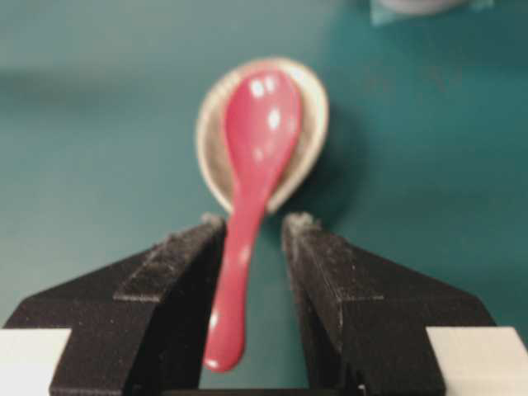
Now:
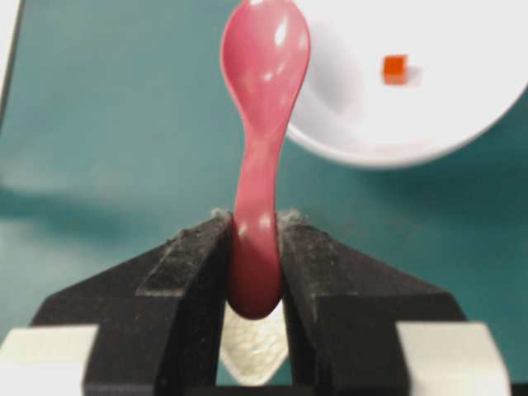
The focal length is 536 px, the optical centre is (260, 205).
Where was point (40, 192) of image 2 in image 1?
[24, 68]
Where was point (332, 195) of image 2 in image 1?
[354, 51]
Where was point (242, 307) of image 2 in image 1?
moved
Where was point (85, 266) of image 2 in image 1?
[64, 133]
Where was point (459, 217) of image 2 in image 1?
[503, 62]
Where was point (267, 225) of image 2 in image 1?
moved
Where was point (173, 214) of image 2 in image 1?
[170, 79]
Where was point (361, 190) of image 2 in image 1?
[388, 45]
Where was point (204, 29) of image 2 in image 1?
out of view
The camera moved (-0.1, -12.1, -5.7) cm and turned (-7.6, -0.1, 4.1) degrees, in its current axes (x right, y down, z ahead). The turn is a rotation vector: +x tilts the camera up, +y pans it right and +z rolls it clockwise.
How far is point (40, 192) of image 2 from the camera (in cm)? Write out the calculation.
Match in image 1: (24, 68)
Lens distortion: small
Corrected for the turn = (24, 68) rotated by (7.6, 0.1, -4.1) degrees = (3, 8)
Disparity in y = 8 - 192 = -184 px
Pixels from centre = 8 - 205 = -197 px
Depth = (focal length × move down - pixels from centre × move ahead) / disparity = (536 × (-12.1) - (-197) × (-5.7)) / (-184) = (-6485.6 - 1122.9) / (-184) = -7608.5 / (-184) = 41.4 cm
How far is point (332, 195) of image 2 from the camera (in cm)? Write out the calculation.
Match in image 1: (354, 51)
Lens distortion: small
Corrected for the turn = (354, 51) rotated by (7.6, 0.1, -4.1) degrees = (345, -36)
Disparity in y = -36 - 195 = -231 px
Pixels from centre = -36 - 205 = -241 px
Depth = (focal length × move down - pixels from centre × move ahead) / disparity = (536 × (-12.1) - (-241) × (-5.7)) / (-231) = (-6485.6 - 1373.7) / (-231) = -7859.3 / (-231) = 34.0 cm
